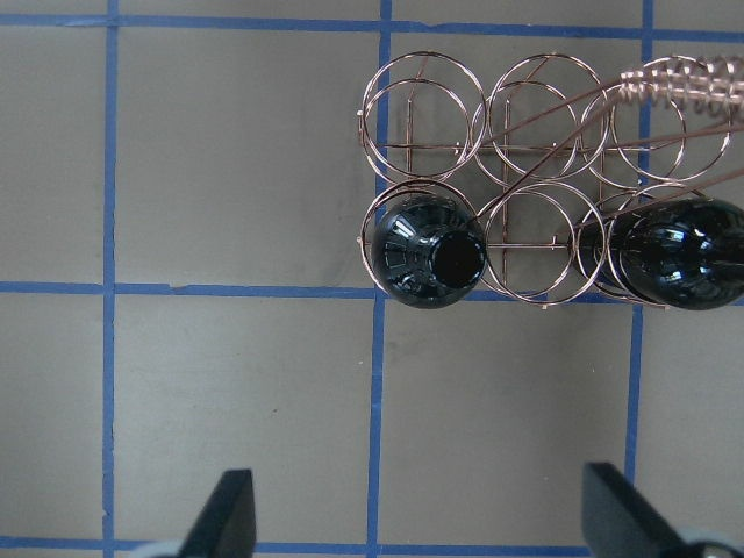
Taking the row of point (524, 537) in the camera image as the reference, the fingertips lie above it.
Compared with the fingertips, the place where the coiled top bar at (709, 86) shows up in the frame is higher.
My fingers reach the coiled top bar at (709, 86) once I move 9.0 cm to the right, 11.7 cm up and 1.3 cm forward.
